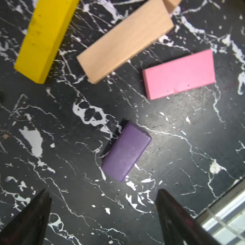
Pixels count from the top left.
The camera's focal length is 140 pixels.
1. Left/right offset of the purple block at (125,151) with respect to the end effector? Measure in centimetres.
Right 2 centimetres.
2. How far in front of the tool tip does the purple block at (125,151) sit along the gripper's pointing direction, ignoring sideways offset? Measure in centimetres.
Around 6 centimetres.
